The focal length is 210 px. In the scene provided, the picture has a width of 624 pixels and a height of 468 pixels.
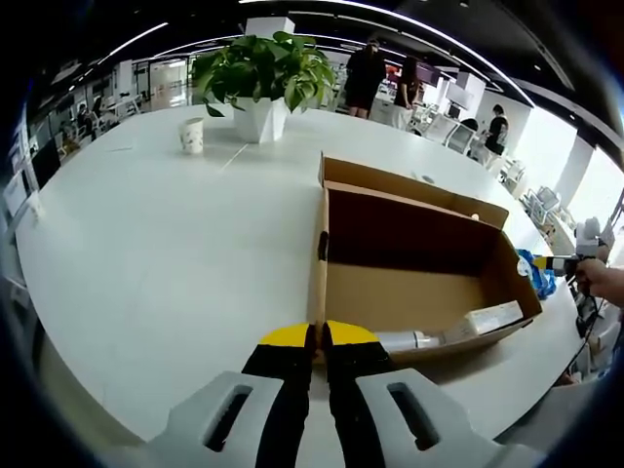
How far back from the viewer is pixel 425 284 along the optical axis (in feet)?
0.813

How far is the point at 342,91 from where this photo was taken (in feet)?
8.194

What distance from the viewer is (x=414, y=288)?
0.241m

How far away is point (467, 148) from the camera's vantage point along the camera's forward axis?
2.398 m

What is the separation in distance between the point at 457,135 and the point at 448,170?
2.490m

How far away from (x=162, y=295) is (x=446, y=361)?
344 mm

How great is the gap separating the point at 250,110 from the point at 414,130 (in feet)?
9.364

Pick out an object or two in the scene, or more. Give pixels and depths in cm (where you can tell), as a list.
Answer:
- paper cup (194, 135): 38.5 cm
- pack (542, 280)
- open brown shoe box (419, 282): 24.9 cm
- potted plant (258, 72): 33.0 cm
- small white carton (478, 322): 14.3 cm

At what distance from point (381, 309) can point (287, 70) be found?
491 millimetres

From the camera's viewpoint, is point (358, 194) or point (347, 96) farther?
point (347, 96)

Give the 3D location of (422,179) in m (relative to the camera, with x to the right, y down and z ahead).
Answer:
(0.282, -0.140, 0.496)

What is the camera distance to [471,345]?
0.460 ft

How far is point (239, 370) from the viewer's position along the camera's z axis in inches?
5.86

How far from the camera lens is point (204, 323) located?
175 millimetres

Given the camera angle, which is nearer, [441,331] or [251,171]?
[441,331]

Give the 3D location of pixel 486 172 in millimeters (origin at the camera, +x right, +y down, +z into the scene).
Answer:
(941, -334, 835)

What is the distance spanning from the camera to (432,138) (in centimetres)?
215.4

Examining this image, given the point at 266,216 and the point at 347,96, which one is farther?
the point at 347,96
